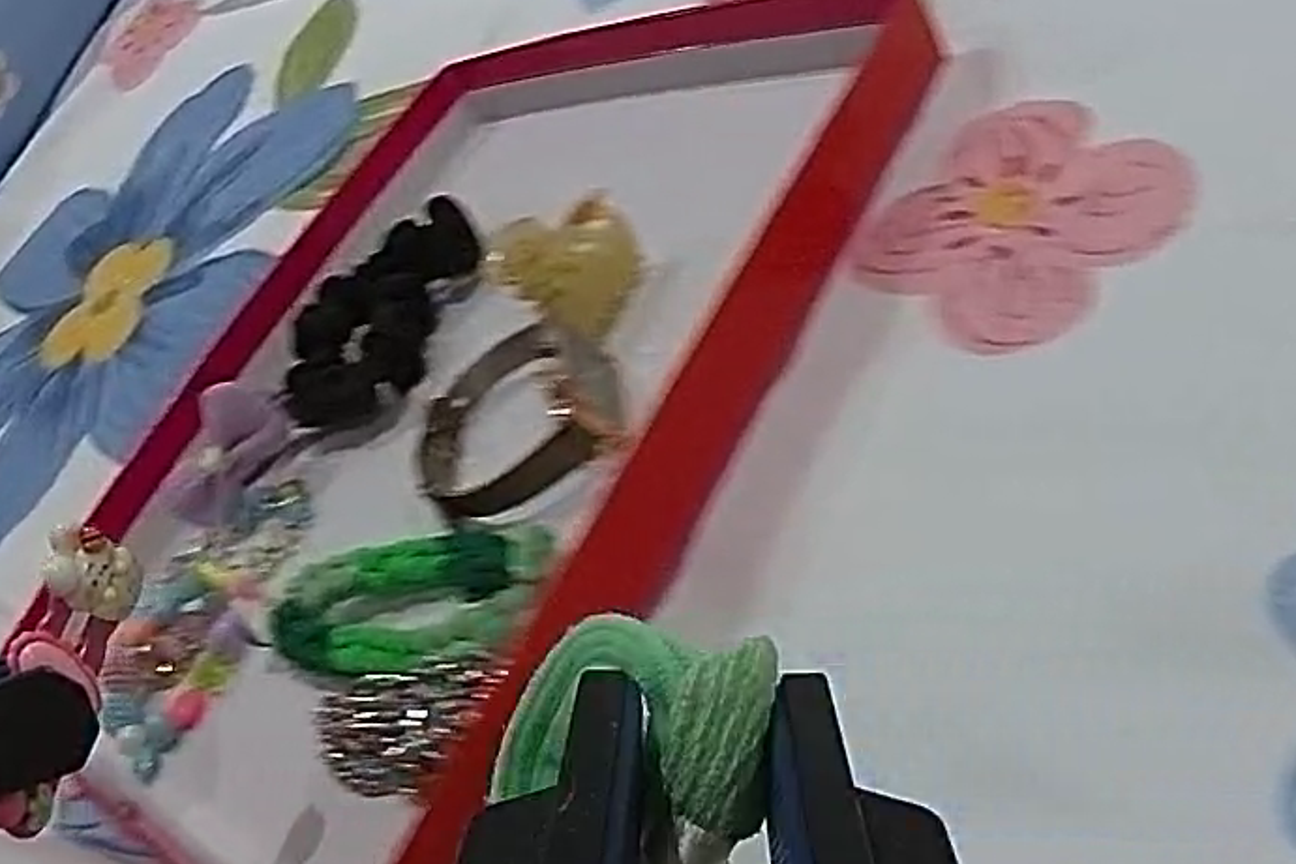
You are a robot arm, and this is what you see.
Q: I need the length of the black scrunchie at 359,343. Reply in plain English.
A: The maximum extent of the black scrunchie at 359,343 is roughly 7.9 centimeters.
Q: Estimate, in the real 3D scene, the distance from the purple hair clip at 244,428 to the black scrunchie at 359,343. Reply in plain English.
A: The distance of the purple hair clip at 244,428 from the black scrunchie at 359,343 is about 4.7 centimeters.
